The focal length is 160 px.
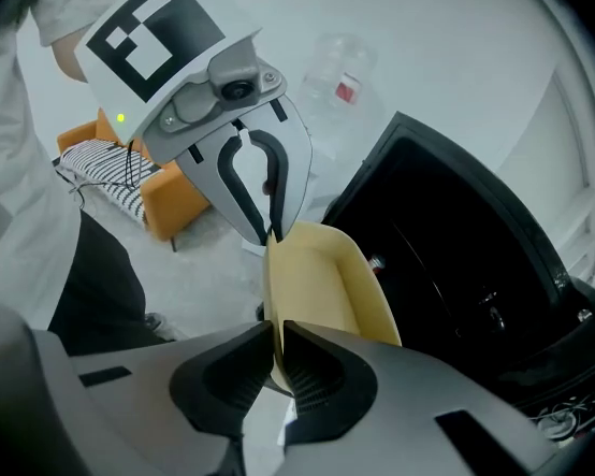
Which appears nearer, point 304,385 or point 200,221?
point 304,385

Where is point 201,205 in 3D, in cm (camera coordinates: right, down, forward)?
(-65.8, -22.6, 99.3)

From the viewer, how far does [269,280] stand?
123 millimetres

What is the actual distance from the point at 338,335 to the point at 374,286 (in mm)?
96

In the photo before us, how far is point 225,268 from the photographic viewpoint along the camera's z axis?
1024mm

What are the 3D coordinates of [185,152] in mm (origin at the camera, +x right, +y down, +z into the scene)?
(-74, -59, 87)

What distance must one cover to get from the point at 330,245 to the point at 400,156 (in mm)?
213

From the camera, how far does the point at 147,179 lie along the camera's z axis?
55.2 cm

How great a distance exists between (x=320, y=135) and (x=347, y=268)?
700mm

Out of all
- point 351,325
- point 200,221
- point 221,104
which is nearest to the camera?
point 221,104

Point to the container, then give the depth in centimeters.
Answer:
(331,286), 17.8 centimeters

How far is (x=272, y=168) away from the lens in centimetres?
11.9

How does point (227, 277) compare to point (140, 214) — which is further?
point (227, 277)

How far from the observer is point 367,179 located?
294 millimetres

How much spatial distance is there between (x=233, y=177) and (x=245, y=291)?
3.273ft

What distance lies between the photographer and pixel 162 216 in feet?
2.262

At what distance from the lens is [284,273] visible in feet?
0.547

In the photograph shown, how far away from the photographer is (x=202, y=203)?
0.996 meters
